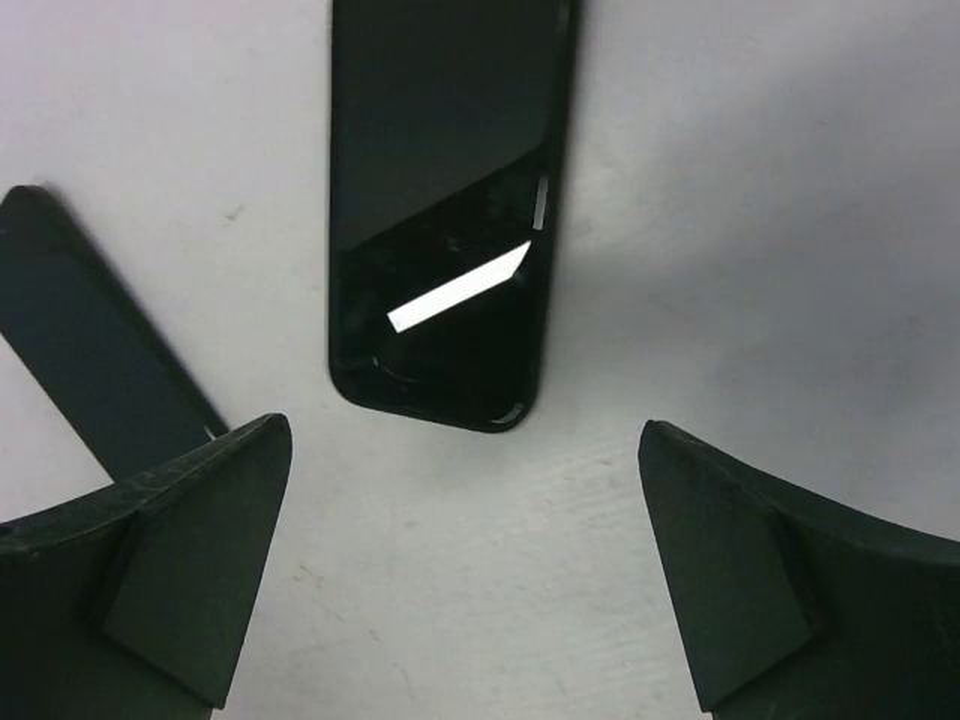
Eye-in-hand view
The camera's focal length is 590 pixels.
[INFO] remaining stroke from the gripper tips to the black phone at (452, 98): 3.5 inches
